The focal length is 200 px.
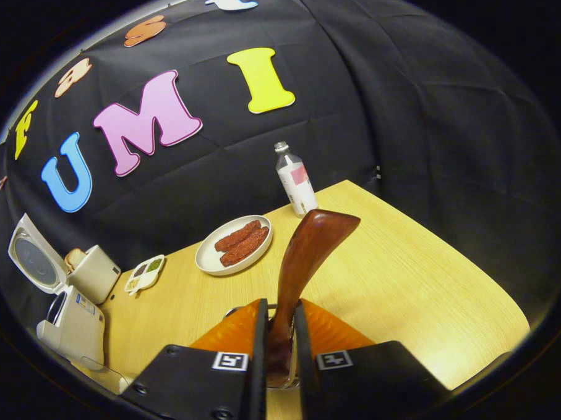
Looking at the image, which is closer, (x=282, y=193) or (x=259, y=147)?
(x=259, y=147)

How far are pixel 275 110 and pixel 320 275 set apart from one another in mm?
546

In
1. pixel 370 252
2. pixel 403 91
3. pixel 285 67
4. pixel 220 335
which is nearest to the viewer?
pixel 220 335

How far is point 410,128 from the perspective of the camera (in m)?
0.490

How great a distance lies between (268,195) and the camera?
64.1cm

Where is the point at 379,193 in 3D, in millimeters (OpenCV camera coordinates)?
(411, -82, 750)

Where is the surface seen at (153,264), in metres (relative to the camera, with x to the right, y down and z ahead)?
(-0.378, 0.183, 0.483)

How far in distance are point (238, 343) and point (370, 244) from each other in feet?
0.849

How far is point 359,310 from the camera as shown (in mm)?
191

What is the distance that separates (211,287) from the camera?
1.092 ft

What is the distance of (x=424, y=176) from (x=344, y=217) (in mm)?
632

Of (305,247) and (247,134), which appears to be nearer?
(305,247)

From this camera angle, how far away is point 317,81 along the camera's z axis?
546 millimetres

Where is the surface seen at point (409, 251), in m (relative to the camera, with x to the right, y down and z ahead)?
(0.183, 0.065, 0.233)

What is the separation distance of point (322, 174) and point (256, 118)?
30.6 cm

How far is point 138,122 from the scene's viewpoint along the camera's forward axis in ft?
1.463

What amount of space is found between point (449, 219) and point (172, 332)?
0.816m

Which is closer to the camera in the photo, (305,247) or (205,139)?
(305,247)

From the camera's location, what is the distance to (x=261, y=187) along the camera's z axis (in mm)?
627

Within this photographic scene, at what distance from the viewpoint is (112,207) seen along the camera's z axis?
0.515 metres

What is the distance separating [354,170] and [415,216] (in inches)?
12.19

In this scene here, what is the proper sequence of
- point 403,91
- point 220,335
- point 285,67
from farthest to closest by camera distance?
point 285,67, point 403,91, point 220,335

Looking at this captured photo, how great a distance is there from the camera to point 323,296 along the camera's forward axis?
0.232m
